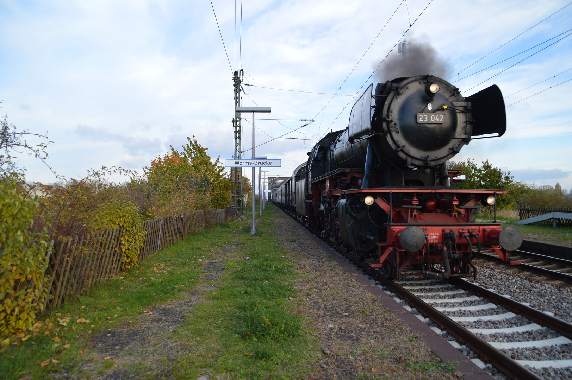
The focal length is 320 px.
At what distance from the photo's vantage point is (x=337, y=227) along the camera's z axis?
8.55 m

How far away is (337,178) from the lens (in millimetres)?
7785

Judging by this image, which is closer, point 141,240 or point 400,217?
point 400,217

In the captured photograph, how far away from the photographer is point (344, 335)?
12.5 ft

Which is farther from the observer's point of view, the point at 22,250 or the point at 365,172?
the point at 365,172

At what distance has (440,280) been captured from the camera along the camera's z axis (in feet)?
19.8

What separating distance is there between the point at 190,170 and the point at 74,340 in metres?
15.0

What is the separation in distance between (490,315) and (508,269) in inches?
124

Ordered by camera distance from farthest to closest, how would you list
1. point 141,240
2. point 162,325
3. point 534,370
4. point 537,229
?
point 537,229 > point 141,240 > point 162,325 > point 534,370

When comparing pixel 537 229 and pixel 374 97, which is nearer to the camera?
pixel 374 97

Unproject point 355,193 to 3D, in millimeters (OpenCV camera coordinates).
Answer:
(1253, 60, 5676)

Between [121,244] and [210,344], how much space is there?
3.54 meters

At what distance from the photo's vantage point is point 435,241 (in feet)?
16.8

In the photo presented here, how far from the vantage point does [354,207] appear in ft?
21.3

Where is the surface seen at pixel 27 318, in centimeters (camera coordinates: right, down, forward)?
(-275, 136, 337)

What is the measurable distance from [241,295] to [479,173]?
53.0ft

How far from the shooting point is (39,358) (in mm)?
3055

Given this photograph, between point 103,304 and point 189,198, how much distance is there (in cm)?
968

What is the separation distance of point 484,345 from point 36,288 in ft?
16.2

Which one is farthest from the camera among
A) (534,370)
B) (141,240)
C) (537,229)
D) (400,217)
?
(537,229)

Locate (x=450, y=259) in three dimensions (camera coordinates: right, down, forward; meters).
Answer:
(2.98, 1.27, 5.74)

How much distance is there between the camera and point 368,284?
19.5 feet

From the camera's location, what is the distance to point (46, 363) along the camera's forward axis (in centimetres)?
297
